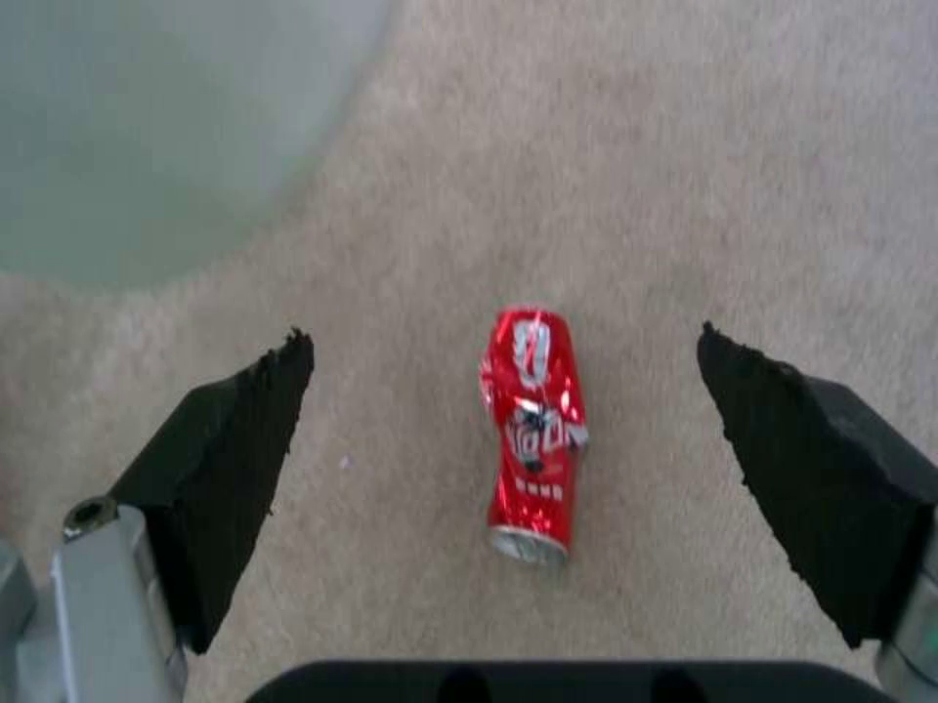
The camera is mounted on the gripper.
Can you estimate how wide the dented red can actually is? No need to be exact. Tell me briefly. Answer: Just about 6 cm.
